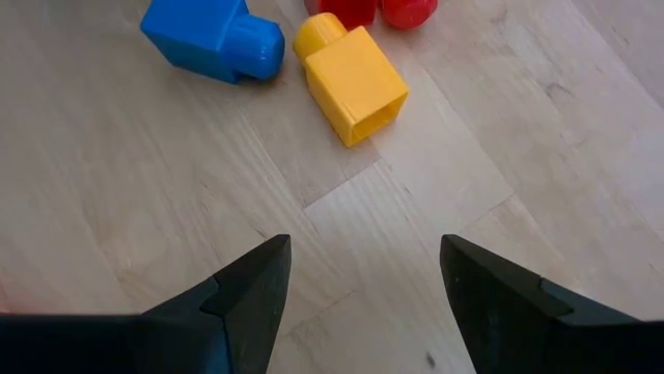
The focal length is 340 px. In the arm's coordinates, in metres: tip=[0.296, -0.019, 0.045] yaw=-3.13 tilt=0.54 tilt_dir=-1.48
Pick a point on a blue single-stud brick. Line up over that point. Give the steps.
Blue single-stud brick: pixel (218, 42)
Going straight down, the gripper lands at: (361, 248)
Error right in the image ≈ -0.064 m
Error up in the image ≈ 0.089 m
Image right, in the arm's axes = (cos(yaw), sin(yaw)) = (cos(-3.13), sin(-3.13)) = (-1.000, -0.012)
Image up, in the arm's axes = (-sin(yaw), cos(yaw)) = (0.012, -1.000)
Move = error right × image right + error up × image up = -0.064 × (-1.000, -0.012) + 0.089 × (0.012, -1.000) = (0.065, -0.088) m
New position = tip + move = (0.296, -0.019) + (0.065, -0.088) = (0.361, -0.107) m
Distance to move = √(0.065² + (-0.088)²) = 0.109 m
Lined up to begin with (within 0.02 m)? 0.109 ≥ 0.02, so no
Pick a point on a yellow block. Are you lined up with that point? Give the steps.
Yellow block: pixel (358, 88)
Going straight down, the gripper lands at: (361, 248)
Error right in the image ≈ -0.002 m
Error up in the image ≈ 0.067 m
Image right, in the arm's axes = (cos(yaw), sin(yaw)) = (cos(-3.13), sin(-3.13)) = (-1.000, -0.012)
Image up, in the arm's axes = (-sin(yaw), cos(yaw)) = (0.012, -1.000)
Move = error right × image right + error up × image up = -0.002 × (-1.000, -0.012) + 0.067 × (0.012, -1.000) = (0.003, -0.067) m
New position = tip + move = (0.296, -0.019) + (0.003, -0.067) = (0.299, -0.086) m
Distance to move = √(0.003² + (-0.067)²) = 0.067 m
Lined up (within 0.02 m)? 0.067 ≥ 0.02, so no
